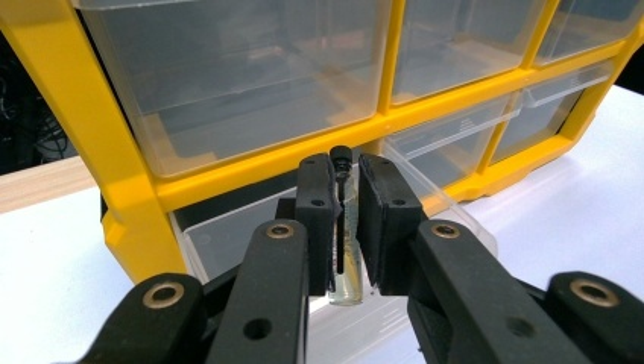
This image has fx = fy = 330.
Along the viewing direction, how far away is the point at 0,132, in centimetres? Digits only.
134.4
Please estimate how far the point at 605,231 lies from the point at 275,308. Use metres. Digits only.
0.329
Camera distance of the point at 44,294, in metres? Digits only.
0.231
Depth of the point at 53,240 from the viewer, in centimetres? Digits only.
26.6
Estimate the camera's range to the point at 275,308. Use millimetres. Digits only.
54
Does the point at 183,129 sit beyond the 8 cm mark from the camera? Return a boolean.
true
